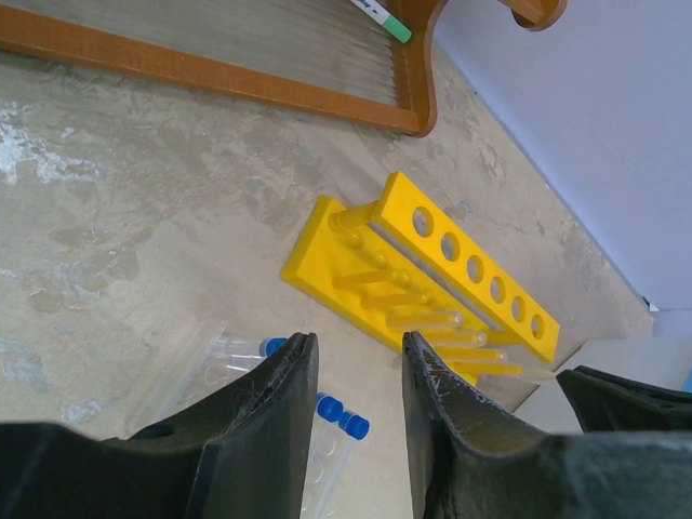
**Question:** Compared with point (624, 204), is point (377, 243) closer to the camera?
(1) No
(2) Yes
**Answer:** (2) Yes

**Question:** Say which is nearer to the lens: point (313, 451) or point (100, 180).
(1) point (313, 451)
(2) point (100, 180)
**Answer:** (2) point (100, 180)

**Question:** Camera distance of point (517, 427)?
(1) 195 mm
(2) 73 mm
(3) 120 mm
**Answer:** (2) 73 mm

**Question:** Hey, which is nearer the camera, point (170, 281) or point (368, 273)?
(1) point (368, 273)
(2) point (170, 281)
**Answer:** (2) point (170, 281)

**Question:** What distance is there between point (624, 204) and point (100, 180)?
(1) 1896 mm
(2) 653 mm
(3) 383 mm
(4) 1112 mm
**Answer:** (2) 653 mm

**Question:** How distant is point (517, 427) from point (313, 451)?
(1) 300 mm
(2) 160 mm
(3) 85 mm
**Answer:** (1) 300 mm

**Question:** I'd like to know the distance between point (377, 243) and point (368, 273).
(1) 24 mm
(2) 42 mm
**Answer:** (1) 24 mm

